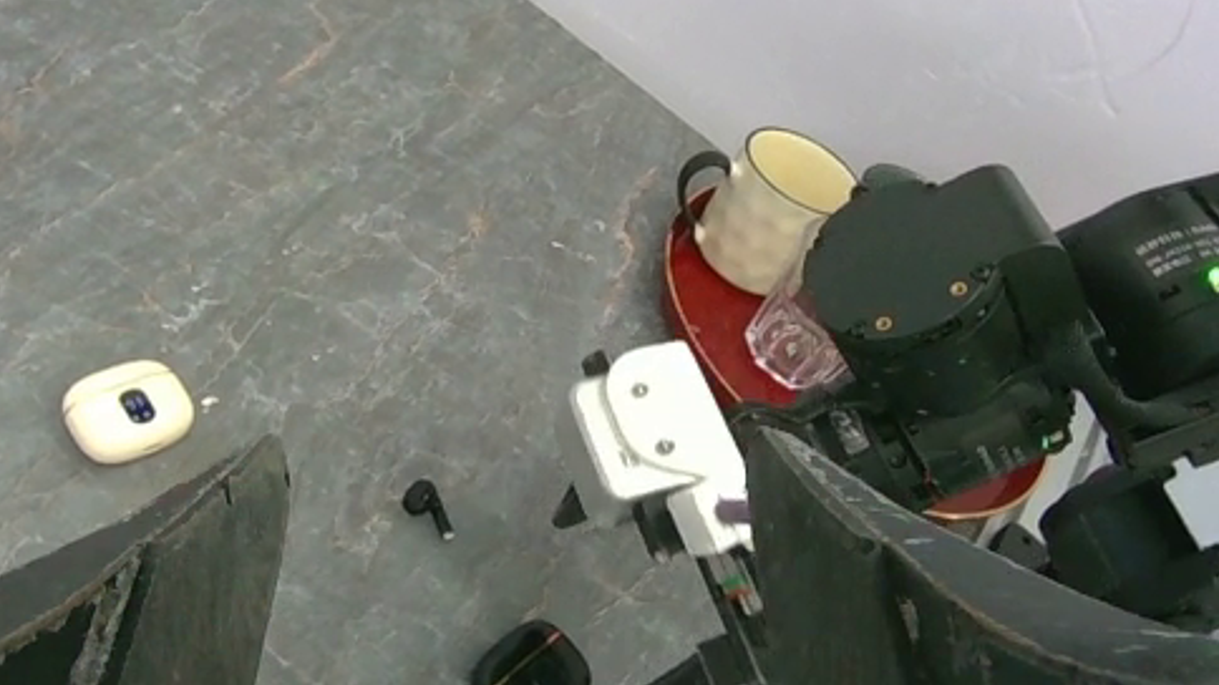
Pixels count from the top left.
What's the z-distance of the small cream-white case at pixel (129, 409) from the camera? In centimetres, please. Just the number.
44.2
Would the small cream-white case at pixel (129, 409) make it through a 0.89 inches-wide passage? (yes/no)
no
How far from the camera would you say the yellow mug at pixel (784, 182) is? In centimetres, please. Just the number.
66.4
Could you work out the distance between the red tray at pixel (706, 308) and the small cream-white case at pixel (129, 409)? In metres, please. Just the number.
0.383
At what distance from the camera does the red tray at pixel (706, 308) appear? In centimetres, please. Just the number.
67.5
